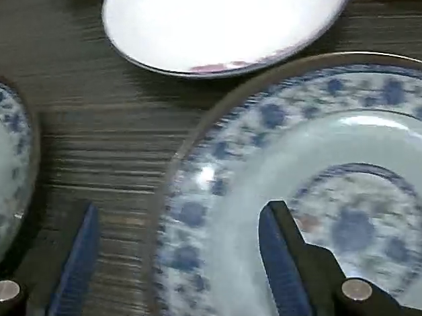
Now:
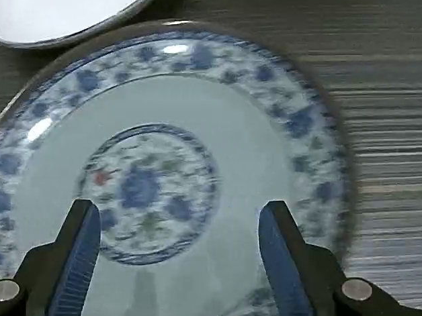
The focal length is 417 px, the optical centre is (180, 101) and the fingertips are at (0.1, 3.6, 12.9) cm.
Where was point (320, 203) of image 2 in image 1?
out of view
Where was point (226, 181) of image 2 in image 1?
out of view
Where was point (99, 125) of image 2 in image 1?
[293, 165]
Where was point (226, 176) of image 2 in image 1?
out of view
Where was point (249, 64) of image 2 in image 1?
out of view
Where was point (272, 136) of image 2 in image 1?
out of view
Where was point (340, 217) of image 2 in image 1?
out of view
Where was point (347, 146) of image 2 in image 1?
out of view
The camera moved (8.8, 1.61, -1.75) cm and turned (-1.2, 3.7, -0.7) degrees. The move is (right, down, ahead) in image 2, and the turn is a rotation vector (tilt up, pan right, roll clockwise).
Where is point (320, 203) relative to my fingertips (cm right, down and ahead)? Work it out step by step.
Match in image 1: out of view, so can't triangulate
Depth by eye: about 16.4 cm
Right of the camera: about 5.9 cm
Down from the camera: about 4.2 cm
Offset = (right, down, depth) - fingertips = (5.9, 4.2, 16.4) - (0.1, 3.6, 12.9) = (5.8, 0.6, 3.5) cm
Would the fingertips close on that exact spot? no
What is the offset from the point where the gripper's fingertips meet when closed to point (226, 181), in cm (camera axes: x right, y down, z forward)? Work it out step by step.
Match in image 1: out of view, so can't triangulate
Depth by eye: about 19.1 cm
Right of the camera = (x - centre x) * depth / focal length = (226 - 180) * 19.1 / 417 = 2.1 cm
Down from the camera = (y - centre y) * depth / focal length = (181 - 101) * 19.1 / 417 = 3.7 cm
Offset = (right, down, depth) - fingertips = (2.1, 3.7, 19.1) - (0.1, 3.6, 12.9) = (2.0, 0.1, 6.2) cm
Would the fingertips close on that exact spot? no
